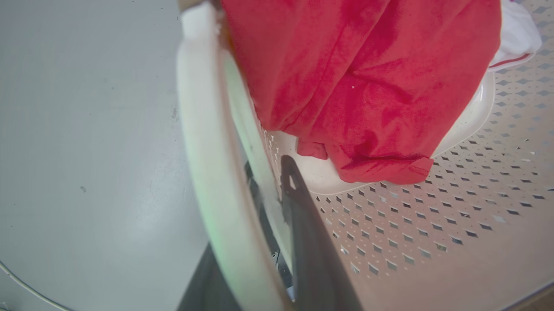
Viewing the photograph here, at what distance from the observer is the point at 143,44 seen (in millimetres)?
389

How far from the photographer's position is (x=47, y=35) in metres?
0.366

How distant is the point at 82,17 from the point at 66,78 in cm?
11.7

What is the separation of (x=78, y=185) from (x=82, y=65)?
23.3cm

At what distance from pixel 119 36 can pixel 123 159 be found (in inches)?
9.58

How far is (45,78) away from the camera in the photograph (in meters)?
0.382

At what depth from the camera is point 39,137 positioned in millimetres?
390

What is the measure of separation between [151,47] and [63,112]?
0.694 feet

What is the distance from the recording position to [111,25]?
1.240ft

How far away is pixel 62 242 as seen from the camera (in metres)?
0.330

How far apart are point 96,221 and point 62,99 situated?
0.255 metres

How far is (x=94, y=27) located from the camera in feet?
1.225

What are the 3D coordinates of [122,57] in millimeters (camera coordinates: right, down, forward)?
(-287, -171, 388)

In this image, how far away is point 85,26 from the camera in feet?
1.216

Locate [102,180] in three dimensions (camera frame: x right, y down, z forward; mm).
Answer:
(-265, 48, 317)

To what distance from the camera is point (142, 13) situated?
374mm

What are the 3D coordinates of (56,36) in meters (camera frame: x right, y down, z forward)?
(-0.406, -0.210, 0.369)

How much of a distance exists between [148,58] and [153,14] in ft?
0.260
